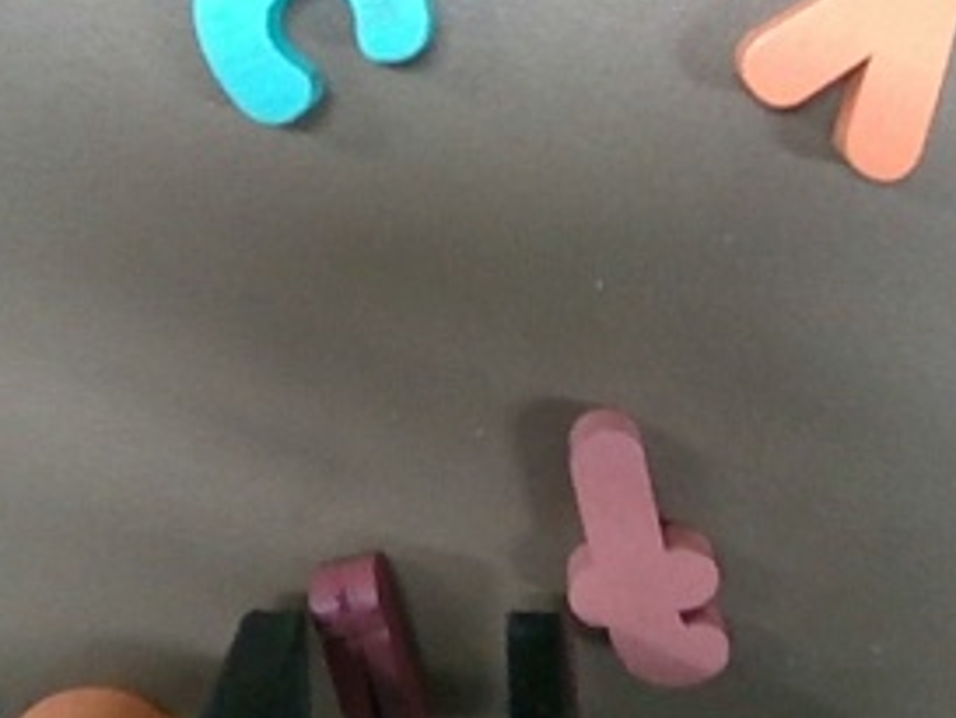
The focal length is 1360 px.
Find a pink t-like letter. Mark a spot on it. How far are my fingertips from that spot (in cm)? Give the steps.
Where the fingertips would meet: pixel (401, 693), depth ~ 16.4 cm
Pink t-like letter: pixel (642, 551), depth ~ 15.7 cm
Ahead = object depth - fingertip depth = 15.7 - 16.4 = -0.7 cm
Right of the fingertips ~ 2.8 cm
Down from the fingertips ~ -1.9 cm
Total distance = sqrt(ahead**2 + right**2 + down**2) = sqrt((-0.7)**2 + 2.8**2 + (-1.9)**2) = 3.5 cm
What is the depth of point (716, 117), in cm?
15.4
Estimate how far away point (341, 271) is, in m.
0.157
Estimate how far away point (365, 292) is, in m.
0.158
